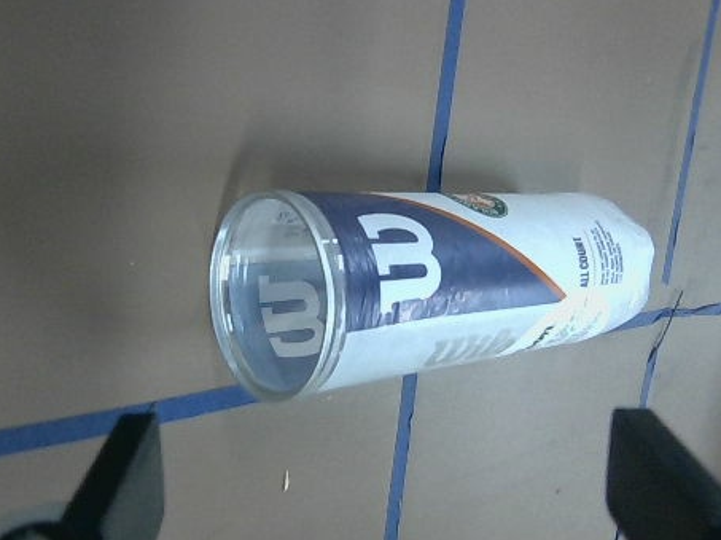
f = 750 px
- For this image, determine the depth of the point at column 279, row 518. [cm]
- 34cm
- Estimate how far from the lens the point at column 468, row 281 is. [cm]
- 28cm
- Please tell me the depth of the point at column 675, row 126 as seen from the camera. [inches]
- 19in
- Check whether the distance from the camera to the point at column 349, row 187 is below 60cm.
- yes
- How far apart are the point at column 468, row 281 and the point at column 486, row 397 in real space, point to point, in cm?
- 17cm
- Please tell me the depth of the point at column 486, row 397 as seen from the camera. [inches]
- 17in
